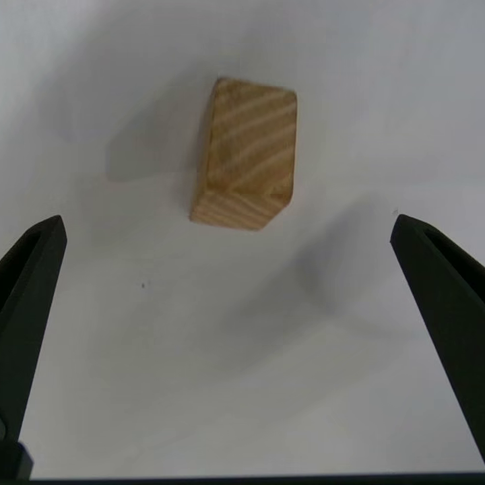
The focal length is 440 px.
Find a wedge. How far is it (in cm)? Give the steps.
Position in the image: (247, 155)
Edge pixels: (201, 149), (295, 162)
Span in pixels = sqrt((295 - 201)^2 + (162 - 149)^2) = 95 px
Physical span ≈ 2.7 cm
Depth = focal length * physical span / span in pixels = 440 * 2.7 / 95 = 12.5 cm
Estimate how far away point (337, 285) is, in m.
0.169
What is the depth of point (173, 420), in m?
0.208
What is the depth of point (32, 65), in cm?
12.5
